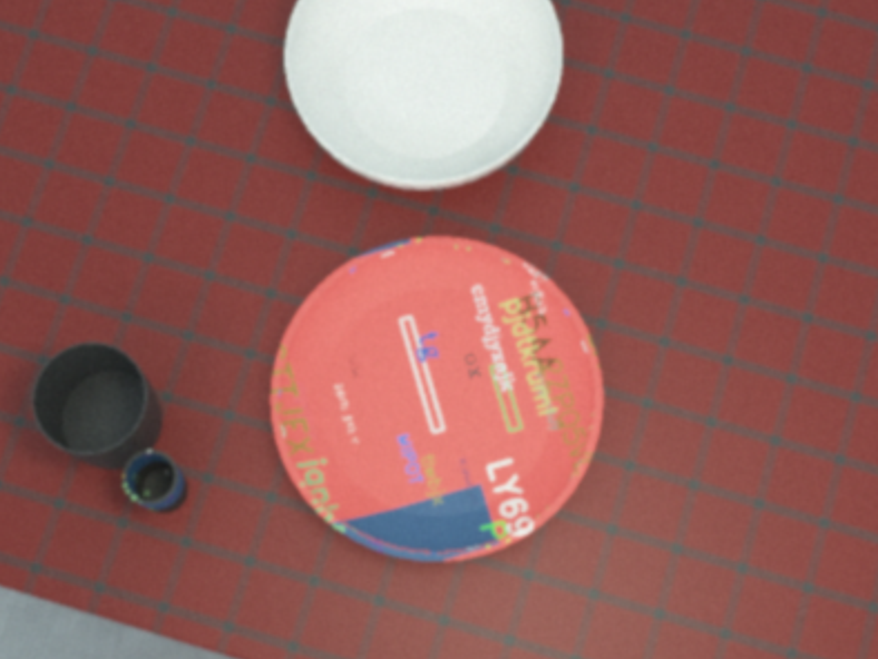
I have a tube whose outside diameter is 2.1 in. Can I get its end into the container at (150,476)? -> No
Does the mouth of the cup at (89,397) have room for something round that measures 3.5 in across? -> No
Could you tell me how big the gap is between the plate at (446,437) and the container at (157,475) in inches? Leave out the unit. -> 2.2
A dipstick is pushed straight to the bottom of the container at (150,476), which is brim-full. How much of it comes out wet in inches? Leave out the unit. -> 1.7
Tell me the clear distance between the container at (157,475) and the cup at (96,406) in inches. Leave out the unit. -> 0.2
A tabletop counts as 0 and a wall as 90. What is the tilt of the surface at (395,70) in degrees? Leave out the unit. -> 0
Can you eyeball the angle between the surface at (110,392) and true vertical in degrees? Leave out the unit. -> 90
